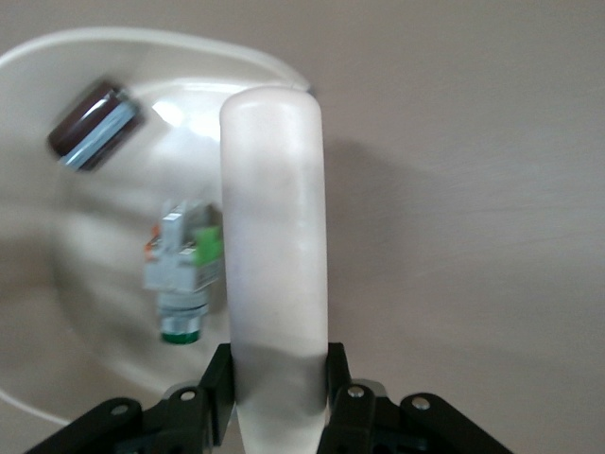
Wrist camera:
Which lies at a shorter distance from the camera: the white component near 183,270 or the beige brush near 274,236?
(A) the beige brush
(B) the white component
(A) the beige brush

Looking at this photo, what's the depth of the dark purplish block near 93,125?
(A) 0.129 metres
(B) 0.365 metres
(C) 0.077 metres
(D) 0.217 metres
(D) 0.217 metres

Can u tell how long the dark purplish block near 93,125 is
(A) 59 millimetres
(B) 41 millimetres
(A) 59 millimetres

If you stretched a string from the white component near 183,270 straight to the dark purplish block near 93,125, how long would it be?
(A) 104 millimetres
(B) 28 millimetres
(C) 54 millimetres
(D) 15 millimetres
(A) 104 millimetres

